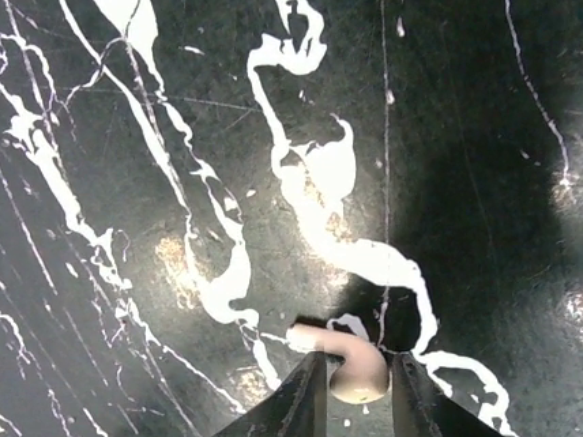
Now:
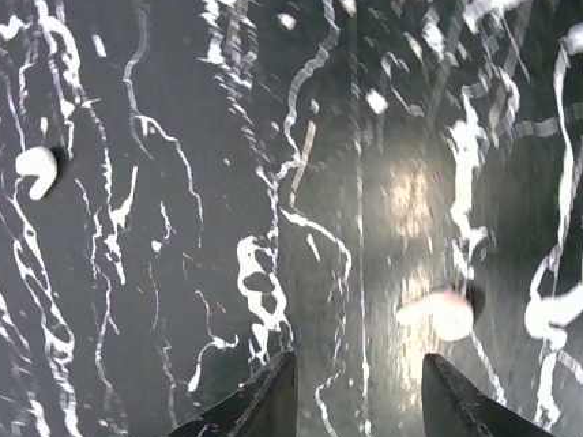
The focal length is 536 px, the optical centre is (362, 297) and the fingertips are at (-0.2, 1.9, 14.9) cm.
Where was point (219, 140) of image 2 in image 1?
out of view
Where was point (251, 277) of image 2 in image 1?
out of view
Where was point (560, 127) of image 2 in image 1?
[101, 68]
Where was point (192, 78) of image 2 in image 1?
out of view
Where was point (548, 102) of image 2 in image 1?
[73, 45]
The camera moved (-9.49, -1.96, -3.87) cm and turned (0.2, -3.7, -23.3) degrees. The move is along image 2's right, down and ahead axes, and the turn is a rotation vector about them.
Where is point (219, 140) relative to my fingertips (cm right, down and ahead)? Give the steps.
Same point in image 1: out of view, so can't triangulate
Depth ≈ 23.3 cm
Right of the camera = (x - centre x) * depth / focal length = (219 - 362) * 23.3 / 536 = -6.2 cm
Down from the camera = (y - centre y) * depth / focal length = (140 - 297) * 23.3 / 536 = -6.8 cm
From the fingertips = (right, down, depth) - fingertips = (-6.2, -6.8, 23.3) - (-0.2, 1.9, 14.9) = (-6.0, -8.7, 8.4) cm
If I closed now, would that point be between the fingertips? no
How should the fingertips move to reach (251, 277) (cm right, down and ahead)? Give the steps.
Same point in image 1: out of view, so can't triangulate
Depth ≈ 24.7 cm
Right of the camera = (x - centre x) * depth / focal length = (251 - 362) * 24.7 / 536 = -5.1 cm
Down from the camera = (y - centre y) * depth / focal length = (277 - 297) * 24.7 / 536 = -0.9 cm
From the fingertips = (right, down, depth) - fingertips = (-5.1, -0.9, 24.7) - (-0.2, 1.9, 14.9) = (-4.9, -2.8, 9.8) cm
If I closed now, would that point be between the fingertips? no
